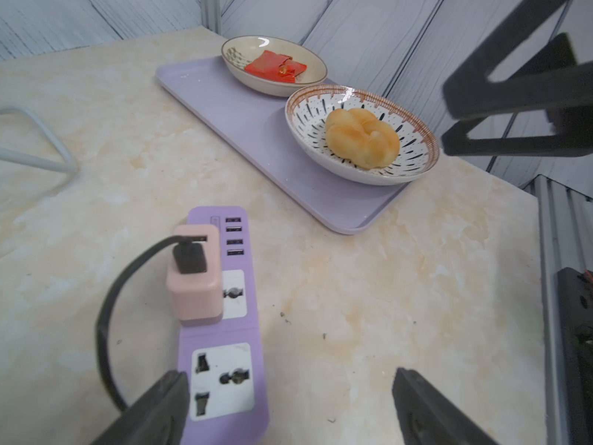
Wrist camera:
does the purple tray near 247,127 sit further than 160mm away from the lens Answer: Yes.
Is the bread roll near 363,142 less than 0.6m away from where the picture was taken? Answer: Yes.
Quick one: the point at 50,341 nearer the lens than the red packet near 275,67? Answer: Yes.
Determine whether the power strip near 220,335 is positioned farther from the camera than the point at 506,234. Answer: No.
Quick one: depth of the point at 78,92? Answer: About 29.3cm.
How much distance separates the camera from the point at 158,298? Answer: It's about 17.3cm away.
